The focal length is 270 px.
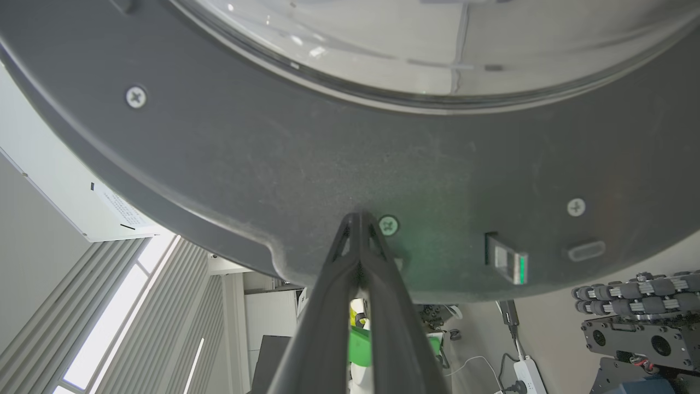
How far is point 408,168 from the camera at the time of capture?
11.6 centimetres

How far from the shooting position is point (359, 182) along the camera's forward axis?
0.383 ft
